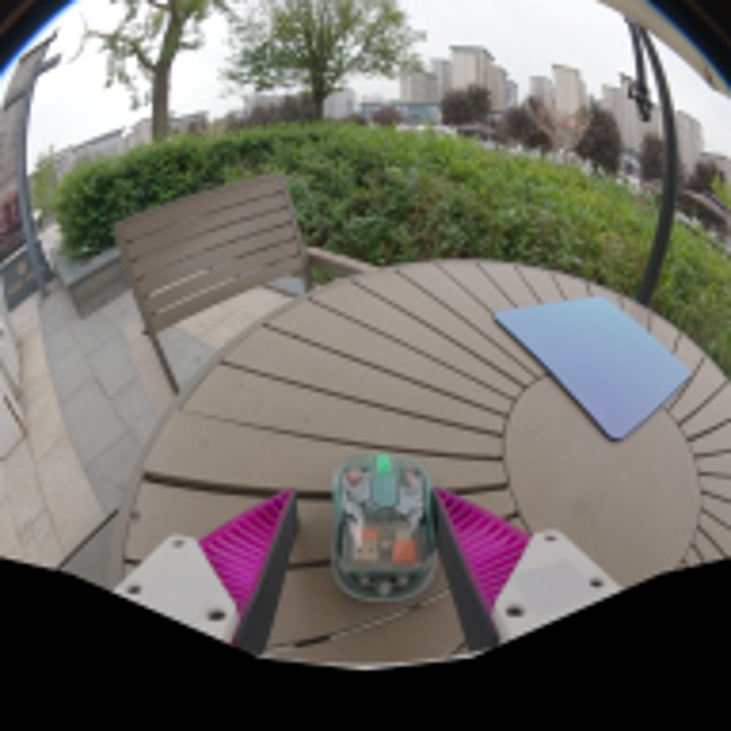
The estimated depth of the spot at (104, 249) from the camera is 205.0 centimetres.
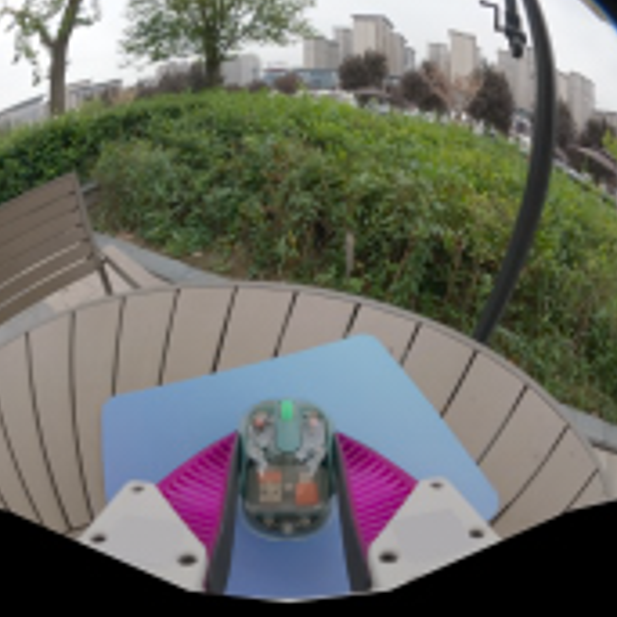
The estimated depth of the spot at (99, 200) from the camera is 210.2 centimetres.
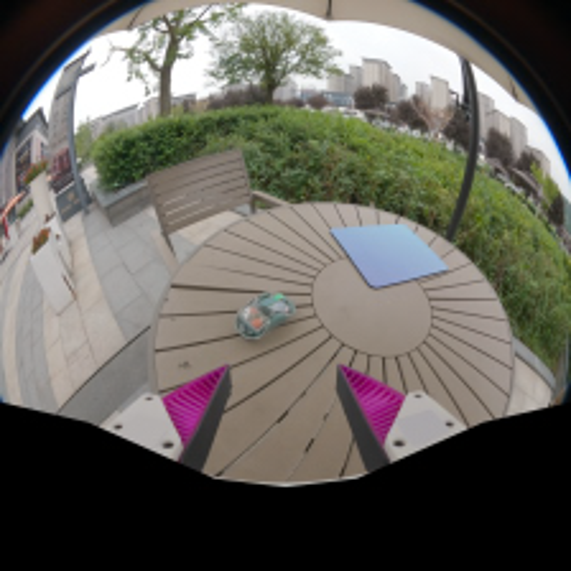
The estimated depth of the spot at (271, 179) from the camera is 224.5 centimetres.
